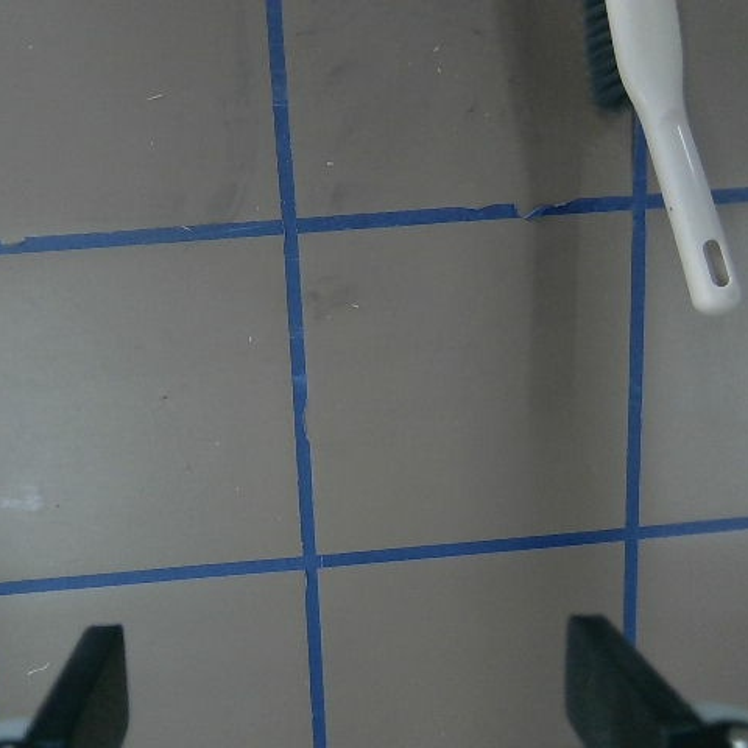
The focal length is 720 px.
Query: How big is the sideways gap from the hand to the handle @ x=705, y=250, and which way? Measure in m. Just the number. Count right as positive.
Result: 0.225
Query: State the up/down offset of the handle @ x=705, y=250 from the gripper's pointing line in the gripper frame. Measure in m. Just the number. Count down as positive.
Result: -0.103
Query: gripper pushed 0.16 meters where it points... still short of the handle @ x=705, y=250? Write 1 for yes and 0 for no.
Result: 1
